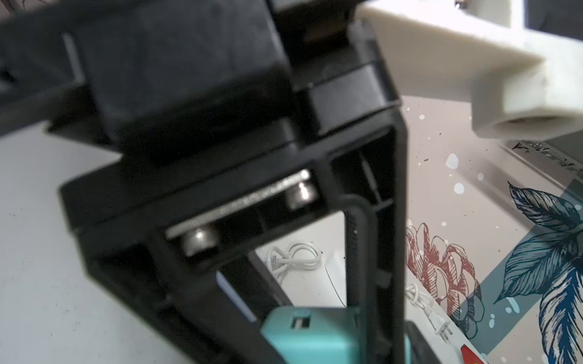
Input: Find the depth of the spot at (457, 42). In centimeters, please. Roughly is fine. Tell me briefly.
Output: The estimated depth of the spot at (457, 42) from the camera is 7cm.
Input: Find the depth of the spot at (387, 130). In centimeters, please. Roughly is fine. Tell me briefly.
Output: The estimated depth of the spot at (387, 130) from the camera is 5cm.
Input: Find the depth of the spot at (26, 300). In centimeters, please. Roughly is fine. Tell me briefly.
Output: The estimated depth of the spot at (26, 300) from the camera is 26cm.
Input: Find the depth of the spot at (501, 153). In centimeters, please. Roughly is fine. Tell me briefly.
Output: The estimated depth of the spot at (501, 153) from the camera is 58cm.
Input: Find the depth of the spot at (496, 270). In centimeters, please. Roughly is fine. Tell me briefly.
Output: The estimated depth of the spot at (496, 270) from the camera is 57cm.
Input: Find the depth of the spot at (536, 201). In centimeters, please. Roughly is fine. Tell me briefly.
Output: The estimated depth of the spot at (536, 201) from the camera is 53cm.
